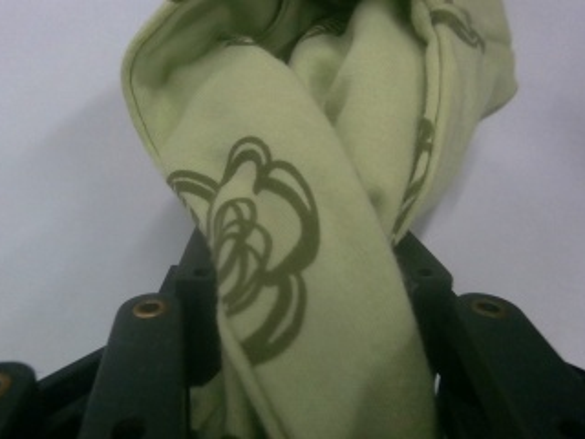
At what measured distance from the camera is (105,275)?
0.131 m

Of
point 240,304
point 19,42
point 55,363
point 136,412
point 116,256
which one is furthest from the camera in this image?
point 19,42

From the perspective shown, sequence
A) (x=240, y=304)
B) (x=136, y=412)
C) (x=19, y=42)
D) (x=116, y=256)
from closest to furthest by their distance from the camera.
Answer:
(x=136, y=412) → (x=240, y=304) → (x=116, y=256) → (x=19, y=42)

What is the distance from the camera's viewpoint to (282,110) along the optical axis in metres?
0.079

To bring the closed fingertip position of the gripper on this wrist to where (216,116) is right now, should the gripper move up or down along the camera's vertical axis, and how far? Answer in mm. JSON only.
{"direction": "up", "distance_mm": 29}

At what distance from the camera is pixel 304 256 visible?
0.237 feet

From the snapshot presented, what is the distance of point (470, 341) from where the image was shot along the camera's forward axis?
65mm

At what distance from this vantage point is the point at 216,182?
81 millimetres

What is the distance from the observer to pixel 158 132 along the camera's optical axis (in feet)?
0.304

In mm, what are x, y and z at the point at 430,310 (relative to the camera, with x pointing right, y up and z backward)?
(27, -18, -80)

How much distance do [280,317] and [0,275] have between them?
10.9cm

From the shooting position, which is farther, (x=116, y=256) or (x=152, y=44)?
(x=116, y=256)

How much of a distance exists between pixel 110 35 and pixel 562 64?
0.265 m

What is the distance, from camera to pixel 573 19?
0.961 feet

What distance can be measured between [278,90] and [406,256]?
1.82 inches

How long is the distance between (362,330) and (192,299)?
3.3 cm

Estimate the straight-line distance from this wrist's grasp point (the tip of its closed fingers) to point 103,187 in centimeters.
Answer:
8.0

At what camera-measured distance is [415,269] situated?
87 millimetres

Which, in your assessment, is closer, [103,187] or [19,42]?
[103,187]

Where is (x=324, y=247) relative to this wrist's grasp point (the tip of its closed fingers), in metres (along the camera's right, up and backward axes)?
(0.006, 0.002, 0.041)

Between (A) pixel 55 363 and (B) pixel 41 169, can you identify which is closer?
(A) pixel 55 363

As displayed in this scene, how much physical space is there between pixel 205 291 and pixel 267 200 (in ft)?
0.074

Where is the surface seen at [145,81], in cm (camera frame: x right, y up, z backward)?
(-3.5, 3.3, -9.0)

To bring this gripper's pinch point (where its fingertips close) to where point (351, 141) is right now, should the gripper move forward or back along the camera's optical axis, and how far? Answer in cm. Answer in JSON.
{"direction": "back", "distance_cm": 3.0}

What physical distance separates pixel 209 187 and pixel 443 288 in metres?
0.051

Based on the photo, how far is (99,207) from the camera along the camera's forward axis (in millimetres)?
141

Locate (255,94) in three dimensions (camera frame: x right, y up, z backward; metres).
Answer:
(-0.008, 0.026, -0.081)
